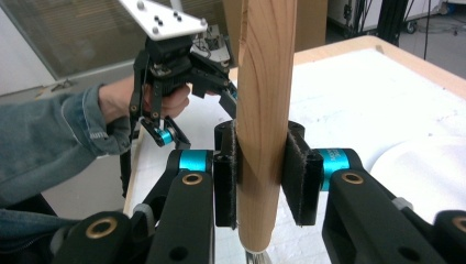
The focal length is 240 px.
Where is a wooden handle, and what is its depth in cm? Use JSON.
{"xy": [267, 30], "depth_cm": 7.4}
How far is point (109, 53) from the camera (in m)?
2.447
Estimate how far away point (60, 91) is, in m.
2.283
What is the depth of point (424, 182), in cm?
25.3
